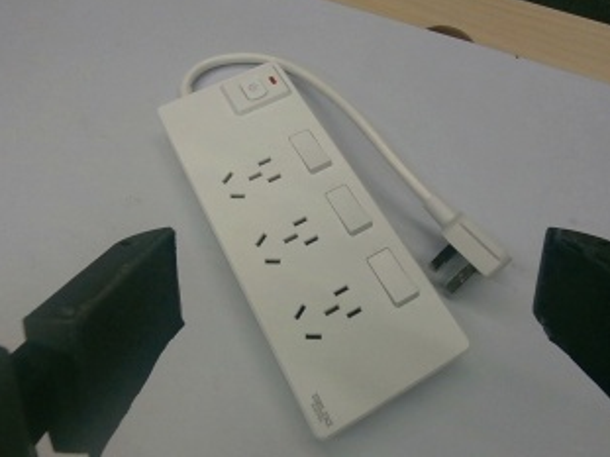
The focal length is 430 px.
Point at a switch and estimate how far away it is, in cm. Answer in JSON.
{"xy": [403, 291], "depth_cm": 21.2}
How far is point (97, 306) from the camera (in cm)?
6.7
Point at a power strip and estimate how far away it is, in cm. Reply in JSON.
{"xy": [355, 322], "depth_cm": 20.9}
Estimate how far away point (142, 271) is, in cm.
8.0
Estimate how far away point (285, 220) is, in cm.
23.2
